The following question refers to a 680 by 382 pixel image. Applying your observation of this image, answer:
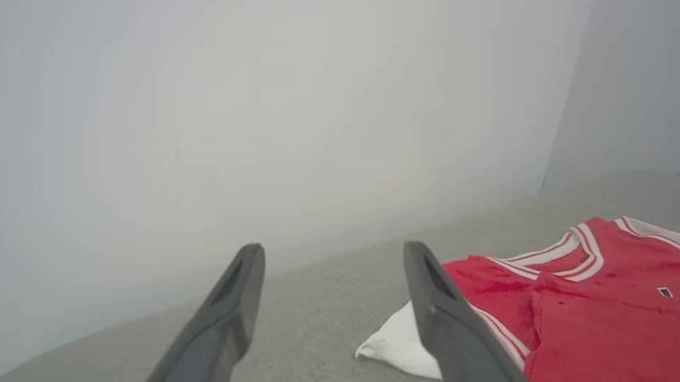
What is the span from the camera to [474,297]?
1.095 feet

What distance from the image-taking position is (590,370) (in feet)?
0.858

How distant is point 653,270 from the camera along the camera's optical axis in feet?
1.126

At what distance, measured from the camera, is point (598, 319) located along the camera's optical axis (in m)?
0.299

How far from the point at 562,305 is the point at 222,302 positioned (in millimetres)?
333

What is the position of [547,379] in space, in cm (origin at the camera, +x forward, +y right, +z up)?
(25.6, 15.5, -14.1)

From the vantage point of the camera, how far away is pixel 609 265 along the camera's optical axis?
35.5 cm

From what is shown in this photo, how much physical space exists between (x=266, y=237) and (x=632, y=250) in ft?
1.458

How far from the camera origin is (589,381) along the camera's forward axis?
0.831 feet

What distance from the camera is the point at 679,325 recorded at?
0.282 metres

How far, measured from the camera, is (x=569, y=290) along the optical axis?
32.9 cm

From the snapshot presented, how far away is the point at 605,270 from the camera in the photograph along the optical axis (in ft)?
1.152

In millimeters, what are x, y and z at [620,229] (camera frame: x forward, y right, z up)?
(395, 321, -45)

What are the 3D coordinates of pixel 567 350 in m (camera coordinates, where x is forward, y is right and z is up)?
(0.276, 0.182, -0.129)
